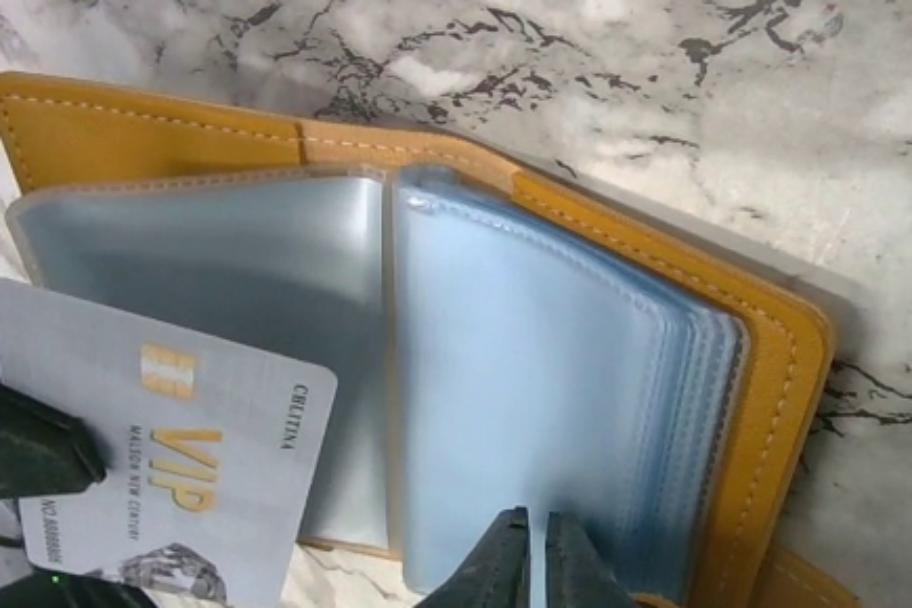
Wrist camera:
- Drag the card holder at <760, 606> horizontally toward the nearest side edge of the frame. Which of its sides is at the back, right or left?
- left
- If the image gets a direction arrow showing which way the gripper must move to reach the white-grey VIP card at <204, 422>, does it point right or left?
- left
